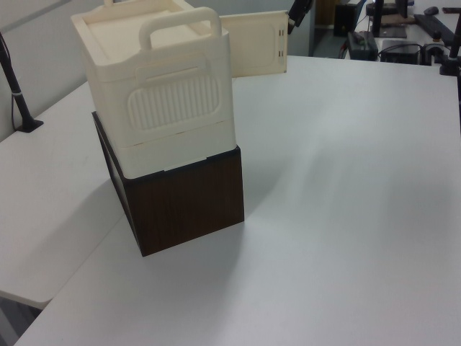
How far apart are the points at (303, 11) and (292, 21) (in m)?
0.033
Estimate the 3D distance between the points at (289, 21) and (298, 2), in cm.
5.4
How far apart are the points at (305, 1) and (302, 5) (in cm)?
1.1
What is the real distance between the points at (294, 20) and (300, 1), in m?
0.048
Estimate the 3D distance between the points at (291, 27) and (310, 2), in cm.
7.4
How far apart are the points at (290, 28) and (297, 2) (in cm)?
6.7
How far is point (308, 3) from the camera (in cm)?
106.6
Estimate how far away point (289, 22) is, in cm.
107.5
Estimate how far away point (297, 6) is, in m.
1.035
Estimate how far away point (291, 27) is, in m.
1.078
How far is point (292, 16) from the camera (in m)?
1.052
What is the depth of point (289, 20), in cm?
107.3
